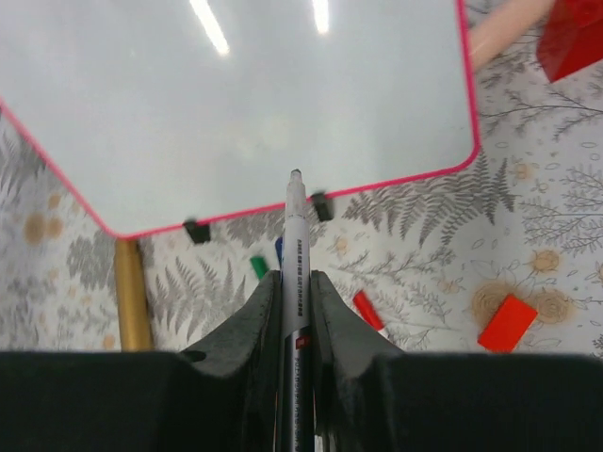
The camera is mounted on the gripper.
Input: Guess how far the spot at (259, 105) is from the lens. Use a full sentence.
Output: The spot at (259, 105) sits 0.350 meters from the camera.
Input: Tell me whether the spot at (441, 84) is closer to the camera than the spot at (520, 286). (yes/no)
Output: yes
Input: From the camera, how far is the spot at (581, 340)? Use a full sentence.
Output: The spot at (581, 340) has a depth from the camera of 0.335 meters.
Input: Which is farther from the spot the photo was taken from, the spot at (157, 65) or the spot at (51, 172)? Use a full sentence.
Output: In terms of distance to the camera, between the spot at (157, 65) and the spot at (51, 172) the larger belongs to the spot at (51, 172).
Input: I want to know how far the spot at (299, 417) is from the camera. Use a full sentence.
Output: In camera coordinates, the spot at (299, 417) has a depth of 0.097 meters.
